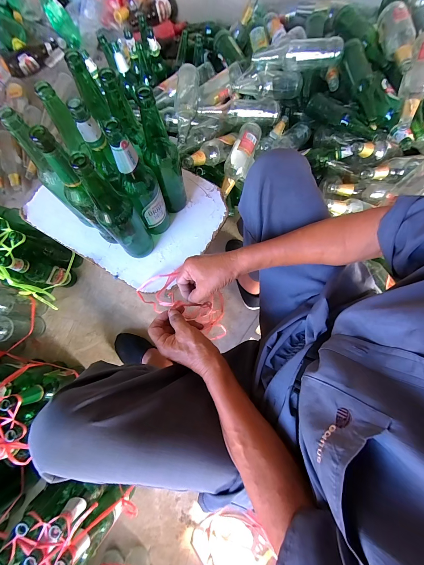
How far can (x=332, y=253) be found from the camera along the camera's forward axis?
357 millimetres

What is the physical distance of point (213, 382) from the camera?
1.154 feet

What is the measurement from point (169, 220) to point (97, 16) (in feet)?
3.339

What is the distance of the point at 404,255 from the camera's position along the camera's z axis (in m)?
0.301

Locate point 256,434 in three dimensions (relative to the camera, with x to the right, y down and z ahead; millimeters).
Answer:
(60, 207, 321)

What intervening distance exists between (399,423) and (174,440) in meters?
0.262

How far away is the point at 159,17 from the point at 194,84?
1.762 feet

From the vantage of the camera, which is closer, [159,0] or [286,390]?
[286,390]

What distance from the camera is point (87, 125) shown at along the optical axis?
1.162 feet

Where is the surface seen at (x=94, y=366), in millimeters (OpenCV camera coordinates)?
(-263, 188, 529)

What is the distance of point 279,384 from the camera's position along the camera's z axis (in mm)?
356

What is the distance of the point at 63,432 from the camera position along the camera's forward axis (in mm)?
284

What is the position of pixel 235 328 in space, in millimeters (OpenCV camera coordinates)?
(78, 153, 789)

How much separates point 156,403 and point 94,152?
41.2 centimetres

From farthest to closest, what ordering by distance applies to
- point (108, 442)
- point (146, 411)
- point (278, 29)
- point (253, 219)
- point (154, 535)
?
point (278, 29), point (154, 535), point (253, 219), point (146, 411), point (108, 442)

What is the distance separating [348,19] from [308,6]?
0.143 metres

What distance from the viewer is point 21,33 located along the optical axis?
0.946m

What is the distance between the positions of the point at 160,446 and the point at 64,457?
11.1 centimetres

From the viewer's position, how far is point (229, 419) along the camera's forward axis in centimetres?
33.0

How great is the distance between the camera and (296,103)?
773 millimetres

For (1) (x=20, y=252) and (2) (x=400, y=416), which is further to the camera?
(1) (x=20, y=252)

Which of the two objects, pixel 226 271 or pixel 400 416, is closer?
pixel 400 416

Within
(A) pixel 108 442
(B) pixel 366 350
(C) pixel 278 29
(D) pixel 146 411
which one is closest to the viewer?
(B) pixel 366 350
